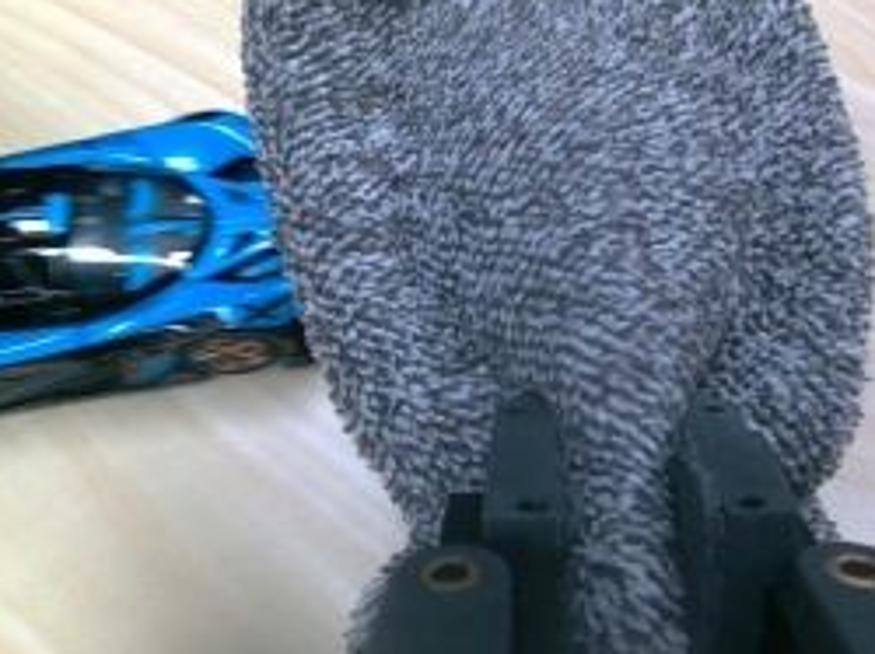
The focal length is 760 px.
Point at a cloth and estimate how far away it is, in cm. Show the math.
Pixel: (572, 215)
Edges: (330, 391), (859, 391)
Span in pixels = 859 - 330 = 529 px
Actual span ≈ 7.7 cm
Depth = focal length × actual span / span in pixels = 760 × 7.7 / 529 = 11.1 cm
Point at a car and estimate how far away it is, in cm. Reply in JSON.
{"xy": [26, 253], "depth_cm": 17.4}
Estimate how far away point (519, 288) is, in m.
0.11
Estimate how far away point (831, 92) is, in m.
0.13
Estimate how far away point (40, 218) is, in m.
0.18
